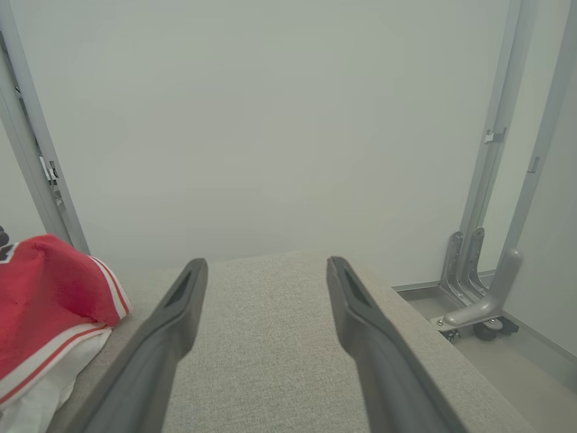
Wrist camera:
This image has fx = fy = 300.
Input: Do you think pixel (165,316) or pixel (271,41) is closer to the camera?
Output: pixel (165,316)
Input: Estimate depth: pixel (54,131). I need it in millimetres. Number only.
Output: 540
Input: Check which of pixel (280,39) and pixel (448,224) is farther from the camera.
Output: pixel (448,224)
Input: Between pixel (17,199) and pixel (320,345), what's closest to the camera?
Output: pixel (320,345)
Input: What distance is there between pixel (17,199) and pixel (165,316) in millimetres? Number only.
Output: 712
